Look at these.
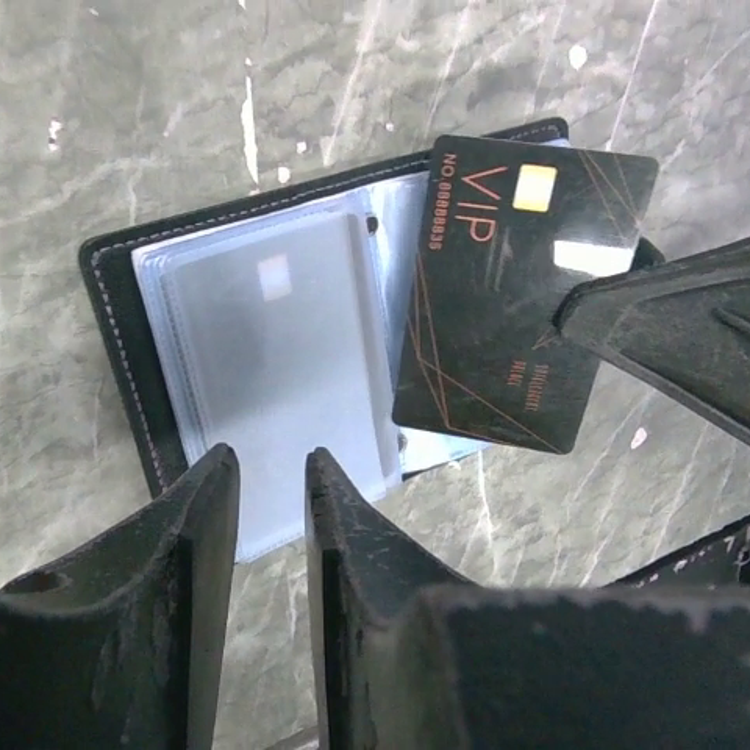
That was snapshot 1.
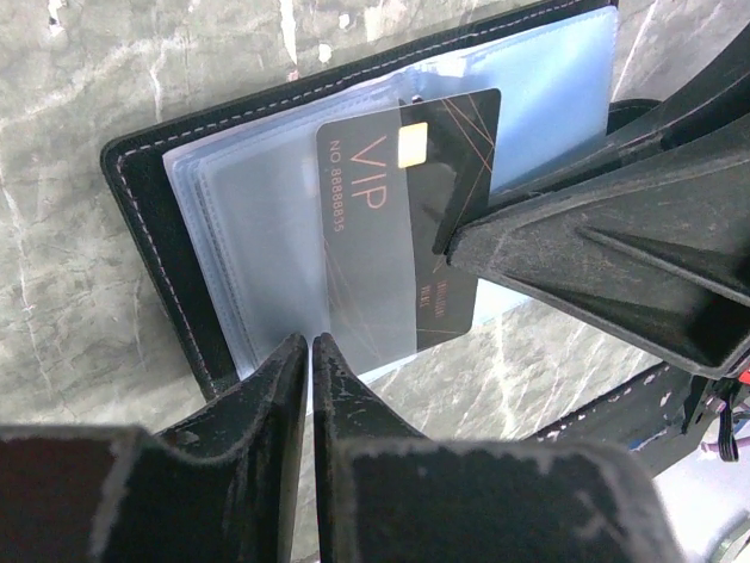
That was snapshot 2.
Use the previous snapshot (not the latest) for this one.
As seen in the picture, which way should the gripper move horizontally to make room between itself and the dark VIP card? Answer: left
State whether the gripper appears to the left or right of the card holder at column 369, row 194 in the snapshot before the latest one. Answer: left
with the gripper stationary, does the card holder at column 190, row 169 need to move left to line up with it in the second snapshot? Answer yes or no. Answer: no
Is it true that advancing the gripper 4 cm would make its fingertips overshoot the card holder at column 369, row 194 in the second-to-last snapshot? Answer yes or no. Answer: no
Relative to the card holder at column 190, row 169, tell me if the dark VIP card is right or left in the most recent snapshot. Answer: right
